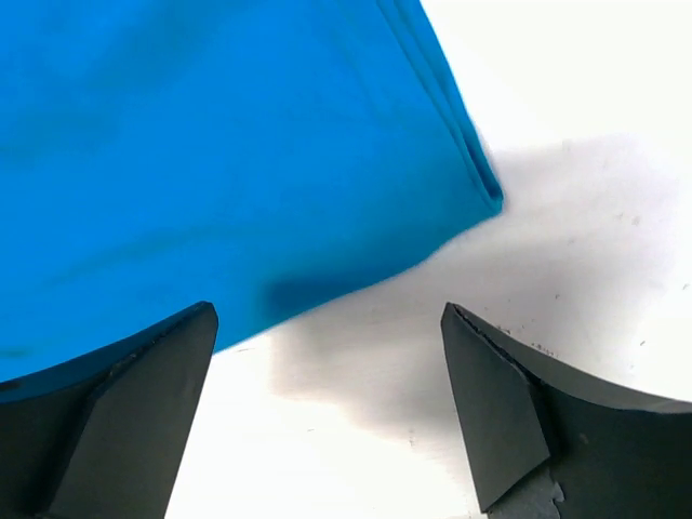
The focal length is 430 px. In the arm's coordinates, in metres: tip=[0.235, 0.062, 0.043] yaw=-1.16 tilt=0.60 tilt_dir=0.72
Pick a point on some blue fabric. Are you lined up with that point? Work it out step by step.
Blue fabric: pixel (255, 157)
Spot straight below the gripper: (346, 284)
Offset right in the picture ~ -0.037 m
Offset up in the picture ~ 0.051 m
Picture right, in the arm's axes = (cos(yaw), sin(yaw)) = (cos(-1.16), sin(-1.16)) = (0.399, -0.917)
Picture up, in the arm's axes = (-sin(yaw), cos(yaw)) = (0.917, 0.399)
Move = offset right * picture right + offset up * picture up = -0.037 * (0.399, -0.917) + 0.051 * (0.917, 0.399) = (0.032, 0.054) m
New position = tip + move = (0.235, 0.062) + (0.032, 0.054) = (0.267, 0.116) m
Distance to move = sqrt(0.032**2 + 0.054**2) = 0.063 m
Lined up (within 0.02 m)? 0.063 >= 0.02, so no
